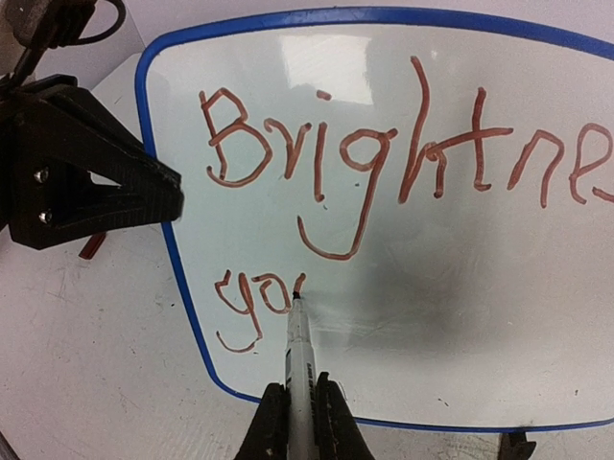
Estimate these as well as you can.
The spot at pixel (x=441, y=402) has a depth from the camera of 16 centimetres.
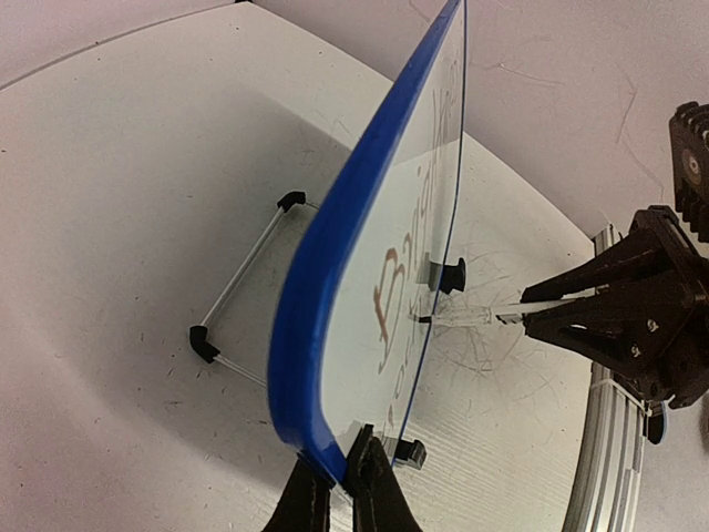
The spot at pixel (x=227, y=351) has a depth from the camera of 23 centimetres.
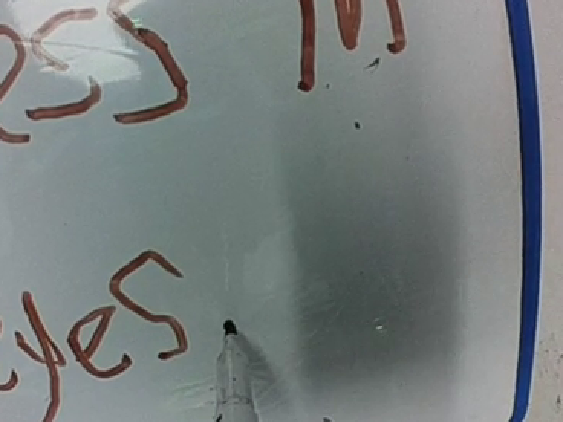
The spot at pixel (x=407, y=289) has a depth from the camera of 14 centimetres.
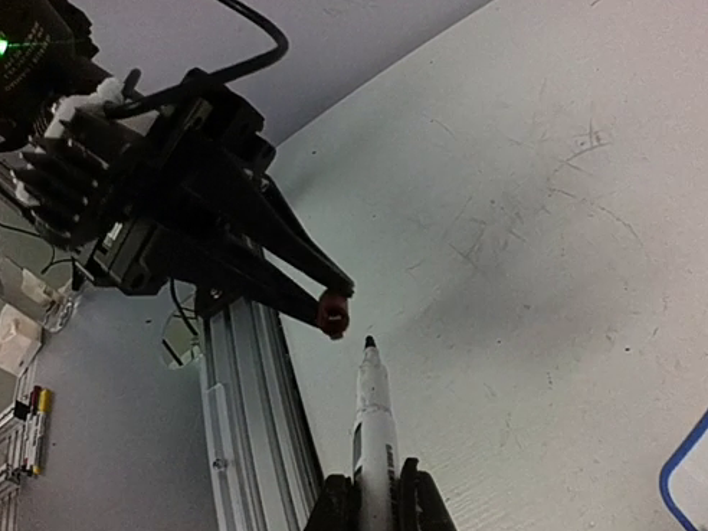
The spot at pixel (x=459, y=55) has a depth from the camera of 60 centimetres.
